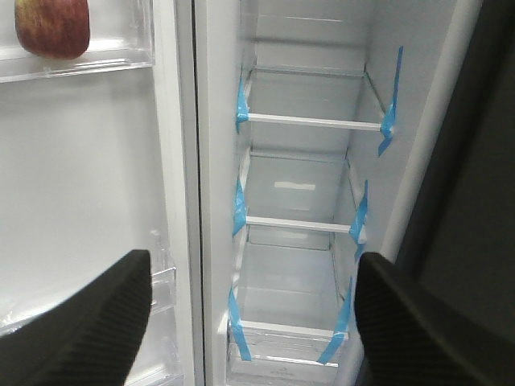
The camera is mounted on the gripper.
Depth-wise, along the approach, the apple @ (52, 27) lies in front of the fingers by 0.275 m.
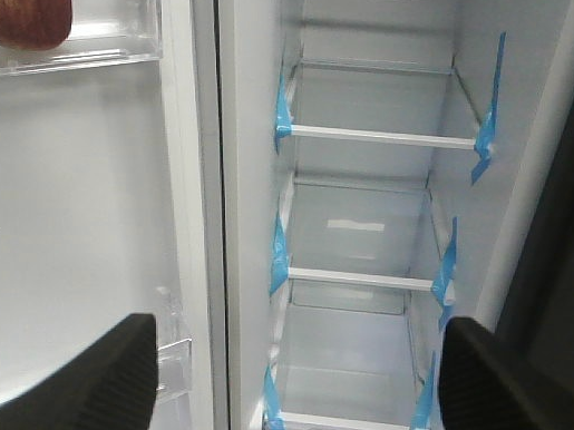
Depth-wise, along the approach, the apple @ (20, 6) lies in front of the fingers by 0.275 m.
